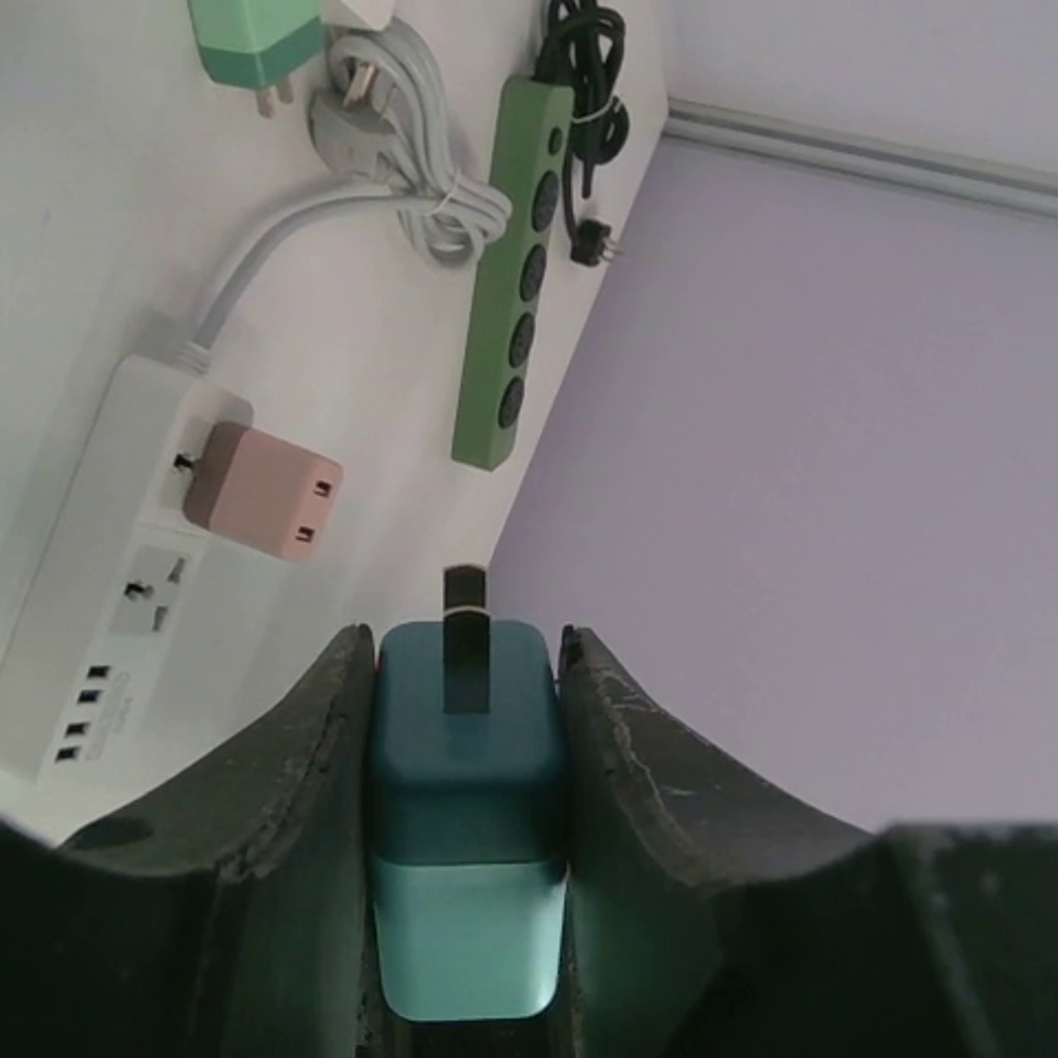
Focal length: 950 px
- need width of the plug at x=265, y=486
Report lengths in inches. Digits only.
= 2.1
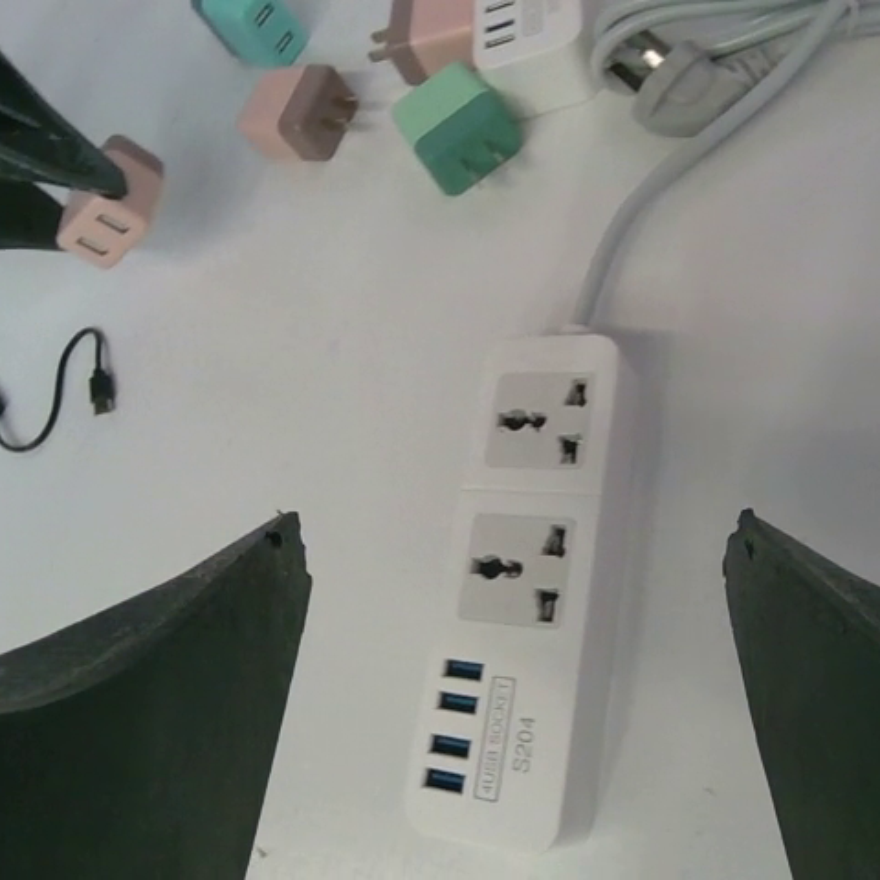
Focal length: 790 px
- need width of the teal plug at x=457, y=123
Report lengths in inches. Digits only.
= 1.6
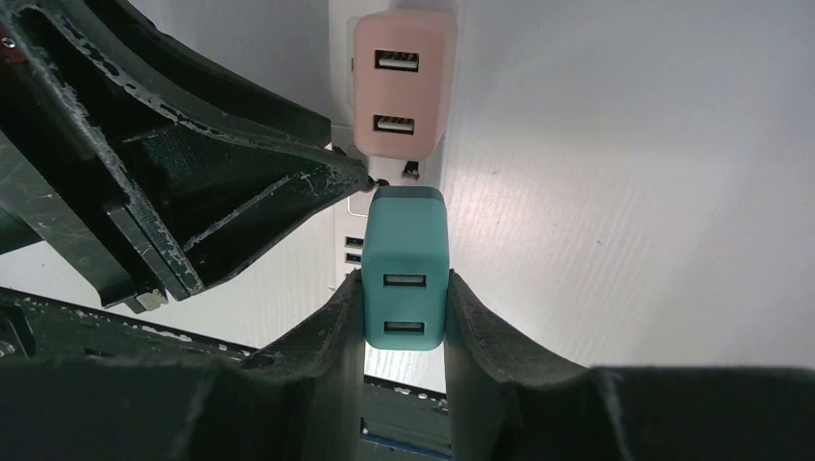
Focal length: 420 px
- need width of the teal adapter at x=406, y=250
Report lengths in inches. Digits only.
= 1.0
